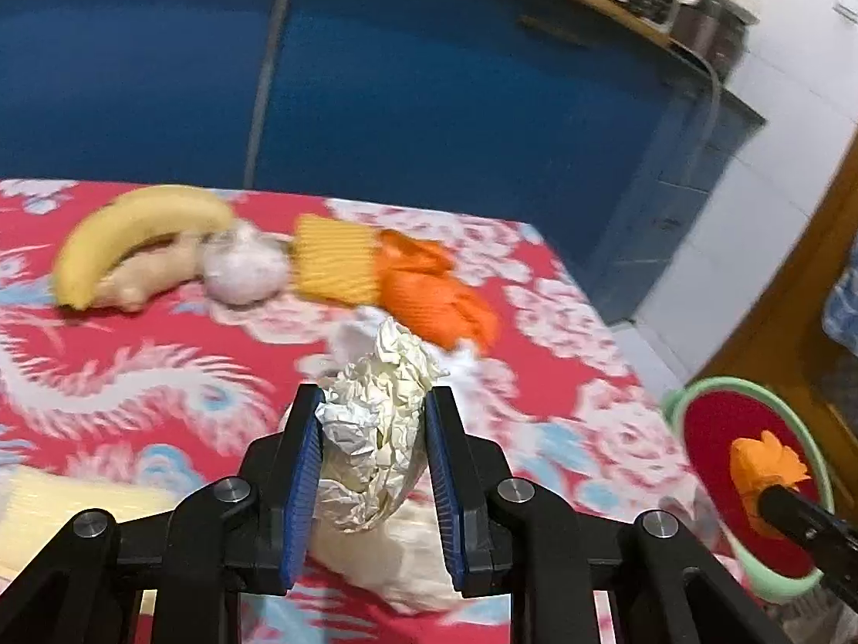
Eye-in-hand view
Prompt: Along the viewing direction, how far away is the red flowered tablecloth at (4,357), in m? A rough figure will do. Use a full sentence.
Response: The camera is separated from the red flowered tablecloth at (4,357) by 0.20 m.

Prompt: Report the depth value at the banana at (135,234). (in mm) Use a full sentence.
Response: The distance between the lens and the banana at (135,234) is 278 mm.

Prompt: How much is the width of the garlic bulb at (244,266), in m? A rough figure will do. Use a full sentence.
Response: The garlic bulb at (244,266) has a width of 0.05 m.

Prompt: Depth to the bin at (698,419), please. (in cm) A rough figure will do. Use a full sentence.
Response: The bin at (698,419) sits 40 cm from the camera.

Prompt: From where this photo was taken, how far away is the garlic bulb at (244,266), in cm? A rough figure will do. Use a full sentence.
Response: The distance between the lens and the garlic bulb at (244,266) is 27 cm.

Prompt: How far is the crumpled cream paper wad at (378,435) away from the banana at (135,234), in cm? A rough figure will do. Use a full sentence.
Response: From the crumpled cream paper wad at (378,435) to the banana at (135,234) it is 24 cm.

